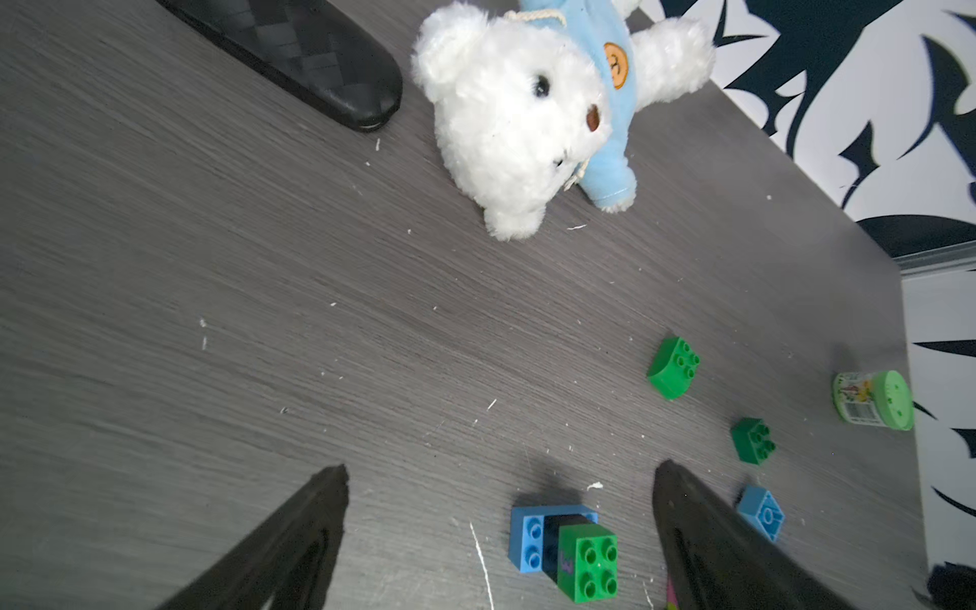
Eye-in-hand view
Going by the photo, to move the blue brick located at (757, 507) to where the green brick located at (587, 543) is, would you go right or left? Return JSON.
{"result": "left"}
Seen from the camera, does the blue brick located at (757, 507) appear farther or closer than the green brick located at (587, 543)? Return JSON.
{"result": "farther"}
